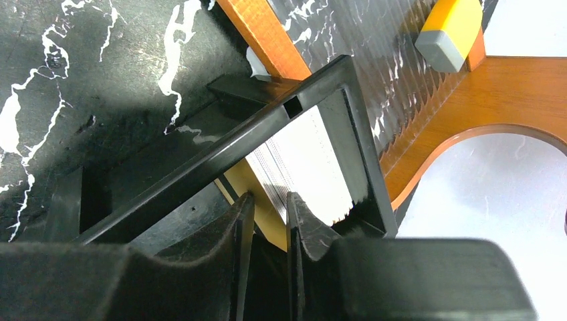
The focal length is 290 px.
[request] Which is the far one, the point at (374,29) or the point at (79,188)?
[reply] the point at (374,29)
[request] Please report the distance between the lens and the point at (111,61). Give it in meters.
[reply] 0.139 m
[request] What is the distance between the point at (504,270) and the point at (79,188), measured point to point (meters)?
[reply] 0.151 m
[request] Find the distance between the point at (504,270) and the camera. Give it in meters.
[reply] 0.031 m
